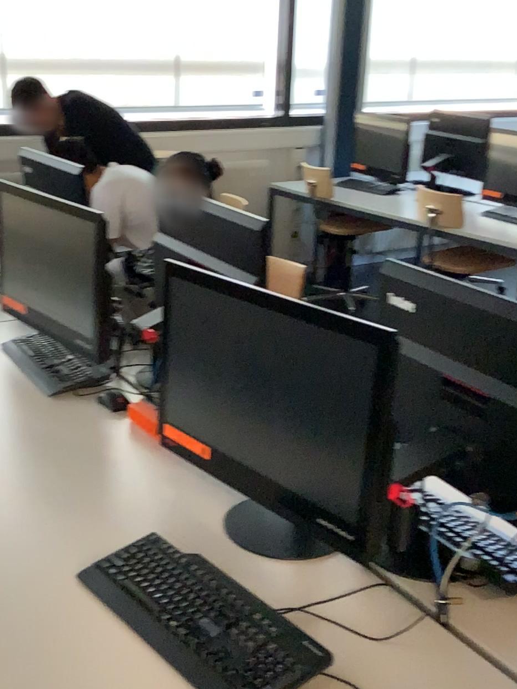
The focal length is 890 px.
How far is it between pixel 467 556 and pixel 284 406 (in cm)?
42

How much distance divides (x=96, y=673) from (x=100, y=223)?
1287 mm

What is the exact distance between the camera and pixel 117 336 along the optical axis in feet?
7.69

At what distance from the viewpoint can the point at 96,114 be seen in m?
4.55

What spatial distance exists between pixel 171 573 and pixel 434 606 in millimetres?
441

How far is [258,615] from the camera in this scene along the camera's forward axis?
1371 mm

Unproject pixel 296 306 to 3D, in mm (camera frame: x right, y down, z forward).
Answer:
(64, -63, 1505)

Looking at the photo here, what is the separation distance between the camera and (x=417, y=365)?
1.60 metres

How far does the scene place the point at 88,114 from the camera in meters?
4.52

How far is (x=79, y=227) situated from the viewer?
234cm

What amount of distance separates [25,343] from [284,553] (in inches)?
51.5

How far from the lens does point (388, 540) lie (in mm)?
1551

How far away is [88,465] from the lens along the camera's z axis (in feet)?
6.27

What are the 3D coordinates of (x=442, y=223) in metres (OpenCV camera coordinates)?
(0.97, -0.64, 4.76)

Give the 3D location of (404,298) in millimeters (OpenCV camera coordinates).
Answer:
(280, -88, 1722)

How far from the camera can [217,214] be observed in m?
2.36

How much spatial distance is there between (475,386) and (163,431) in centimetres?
76

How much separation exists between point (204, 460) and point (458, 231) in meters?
3.09
